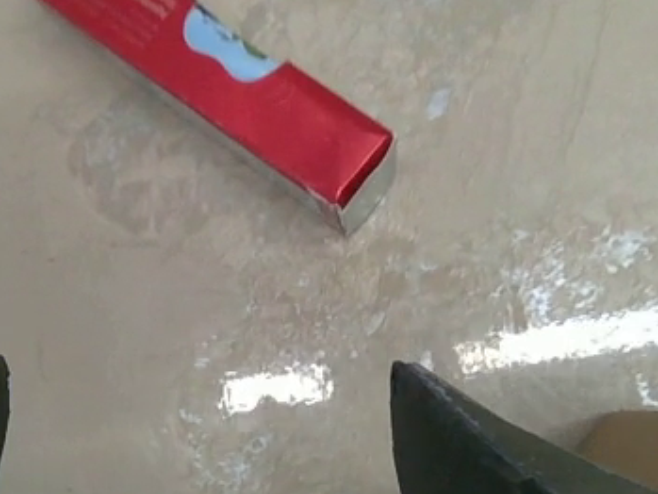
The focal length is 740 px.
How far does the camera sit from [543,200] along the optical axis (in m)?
0.332

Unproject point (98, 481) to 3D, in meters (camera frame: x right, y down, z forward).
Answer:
(-0.103, 0.105, 0.318)

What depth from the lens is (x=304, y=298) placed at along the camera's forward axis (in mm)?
330

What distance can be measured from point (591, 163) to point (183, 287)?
18.8cm

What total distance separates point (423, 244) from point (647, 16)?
0.144 meters

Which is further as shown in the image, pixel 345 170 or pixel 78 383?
pixel 78 383

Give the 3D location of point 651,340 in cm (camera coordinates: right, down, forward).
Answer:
(13.1, 3.8, 31.7)

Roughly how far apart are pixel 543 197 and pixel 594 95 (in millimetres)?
52

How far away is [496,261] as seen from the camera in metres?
0.328

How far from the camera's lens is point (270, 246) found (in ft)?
1.101

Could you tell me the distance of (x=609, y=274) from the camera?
0.324 m

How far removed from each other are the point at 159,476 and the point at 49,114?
18.6cm

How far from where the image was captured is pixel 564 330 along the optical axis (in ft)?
1.050

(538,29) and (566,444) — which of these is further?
(538,29)

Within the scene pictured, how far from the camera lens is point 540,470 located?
0.309ft

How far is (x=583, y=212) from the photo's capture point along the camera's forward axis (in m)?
0.330

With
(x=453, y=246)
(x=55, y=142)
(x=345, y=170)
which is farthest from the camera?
(x=55, y=142)

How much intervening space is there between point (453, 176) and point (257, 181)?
0.290 ft

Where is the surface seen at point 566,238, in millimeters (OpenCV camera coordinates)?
(100, -3, 328)

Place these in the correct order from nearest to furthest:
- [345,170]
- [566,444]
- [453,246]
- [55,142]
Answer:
[345,170]
[566,444]
[453,246]
[55,142]

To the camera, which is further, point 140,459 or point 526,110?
point 526,110

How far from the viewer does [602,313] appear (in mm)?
321

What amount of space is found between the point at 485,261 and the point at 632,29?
0.125 metres
